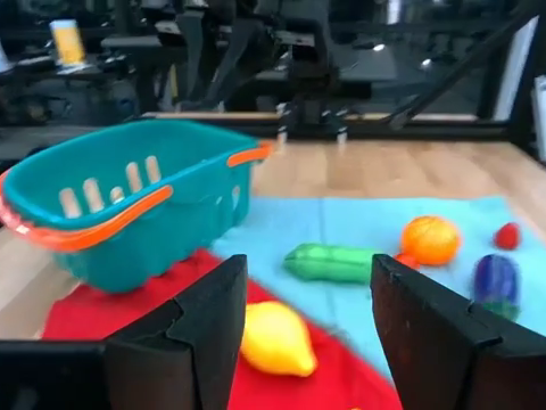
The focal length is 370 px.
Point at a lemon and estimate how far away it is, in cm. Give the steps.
Position in the image: (272, 338)
Opposite edges: (277, 375), (281, 303)
Size in the image = sqrt((281 - 277)^2 + (375 - 303)^2) = 72 px
Actual size ≈ 4.6 cm
Distance from the camera = focal length * actual size / size in the image = 370 * 4.6 / 72 = 23.6 cm
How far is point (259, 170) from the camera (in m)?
0.56
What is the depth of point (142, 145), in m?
0.43
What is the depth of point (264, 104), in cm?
96.9
